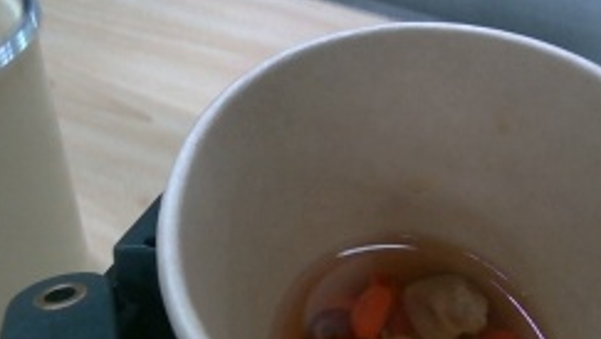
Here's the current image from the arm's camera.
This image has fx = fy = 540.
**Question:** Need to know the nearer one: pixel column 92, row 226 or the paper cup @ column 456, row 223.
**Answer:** the paper cup @ column 456, row 223

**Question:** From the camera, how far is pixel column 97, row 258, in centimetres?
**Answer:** 25.6 cm

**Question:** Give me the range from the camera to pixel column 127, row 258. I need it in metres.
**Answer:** 0.074 m

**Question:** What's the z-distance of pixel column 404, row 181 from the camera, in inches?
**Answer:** 4.5 in

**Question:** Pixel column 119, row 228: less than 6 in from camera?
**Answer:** no

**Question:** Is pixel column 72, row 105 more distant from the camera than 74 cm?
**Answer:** no

